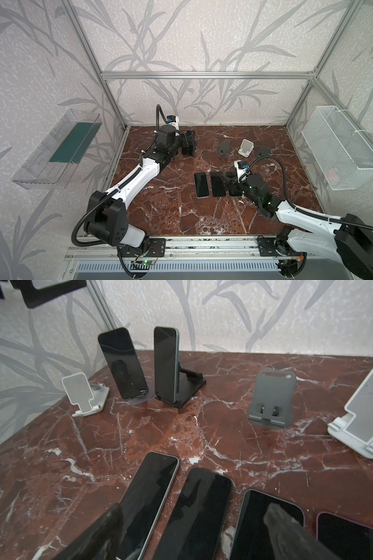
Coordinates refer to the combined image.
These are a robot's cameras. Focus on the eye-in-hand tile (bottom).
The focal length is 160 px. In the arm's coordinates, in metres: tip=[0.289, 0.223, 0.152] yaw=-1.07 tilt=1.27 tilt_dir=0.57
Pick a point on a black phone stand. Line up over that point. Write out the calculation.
Black phone stand: at (190, 387)
Spot straight below the gripper: (216, 552)
Gap right in the image ≈ -0.030 m
Gap up in the image ≈ 0.324 m
Image right, in the arm's axes = (cos(yaw), sin(yaw)) = (cos(-1.07), sin(-1.07)) = (0.480, -0.877)
Image up, in the arm's axes = (-sin(yaw), cos(yaw)) = (0.877, 0.480)
Move = gap right · image right + gap up · image up = -0.030 · (0.480, -0.877) + 0.324 · (0.877, 0.480) = (0.270, 0.182) m
Goal = tip + move = (0.289, 0.223) + (0.270, 0.182) = (0.559, 0.405) m
Length of the move = √(0.270² + 0.182²) = 0.326 m
Lined up before moving (within 0.02 m)? 0.326 ≥ 0.02, so no
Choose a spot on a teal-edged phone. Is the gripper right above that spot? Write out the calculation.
Teal-edged phone: at (166, 364)
Spot straight below the gripper: (216, 552)
Gap right in the image ≈ -0.066 m
Gap up in the image ≈ 0.295 m
Image right, in the arm's axes = (cos(yaw), sin(yaw)) = (cos(-1.07), sin(-1.07)) = (0.480, -0.877)
Image up, in the arm's axes = (-sin(yaw), cos(yaw)) = (0.877, 0.480)
Move = gap right · image right + gap up · image up = -0.066 · (0.480, -0.877) + 0.295 · (0.877, 0.480) = (0.227, 0.199) m
Goal = tip + move = (0.289, 0.223) + (0.227, 0.199) = (0.516, 0.422) m
Length of the move = √(0.227² + 0.199²) = 0.302 m
Lined up (within 0.02 m)? 0.302 ≥ 0.02, so no
